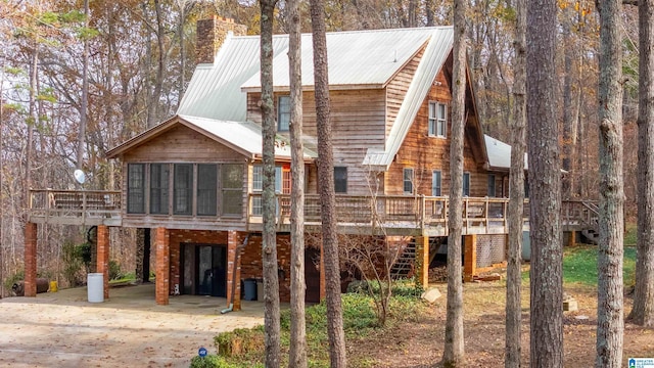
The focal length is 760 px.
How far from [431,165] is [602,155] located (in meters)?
16.8

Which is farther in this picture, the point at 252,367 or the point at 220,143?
the point at 220,143

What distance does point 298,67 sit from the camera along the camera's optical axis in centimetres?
1472

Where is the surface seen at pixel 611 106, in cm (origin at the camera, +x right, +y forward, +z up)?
(395, 1051, 107)

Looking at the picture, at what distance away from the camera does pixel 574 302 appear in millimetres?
19562

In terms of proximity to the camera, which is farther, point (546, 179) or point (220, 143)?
point (220, 143)

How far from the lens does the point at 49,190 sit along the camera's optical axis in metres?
26.5

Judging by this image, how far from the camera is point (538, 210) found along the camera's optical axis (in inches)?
361

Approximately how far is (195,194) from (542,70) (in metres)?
16.4

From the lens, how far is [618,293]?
10.2 metres

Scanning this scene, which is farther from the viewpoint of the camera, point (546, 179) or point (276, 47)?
point (276, 47)

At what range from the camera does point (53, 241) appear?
134 feet

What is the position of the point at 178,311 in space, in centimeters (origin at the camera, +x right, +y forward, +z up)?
(-456, 2322, -390)

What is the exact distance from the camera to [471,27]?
43.6 meters

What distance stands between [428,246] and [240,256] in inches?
246

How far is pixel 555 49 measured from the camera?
931cm

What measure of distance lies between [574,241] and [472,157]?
5.81m

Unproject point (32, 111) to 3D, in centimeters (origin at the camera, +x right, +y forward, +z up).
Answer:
(-1432, 3675, 350)

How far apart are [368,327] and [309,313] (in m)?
1.67

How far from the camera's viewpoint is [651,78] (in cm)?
1619

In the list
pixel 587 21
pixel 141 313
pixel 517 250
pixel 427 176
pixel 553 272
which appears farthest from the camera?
pixel 587 21

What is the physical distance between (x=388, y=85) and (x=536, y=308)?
1660cm

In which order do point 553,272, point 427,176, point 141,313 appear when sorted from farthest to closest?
point 427,176 → point 141,313 → point 553,272
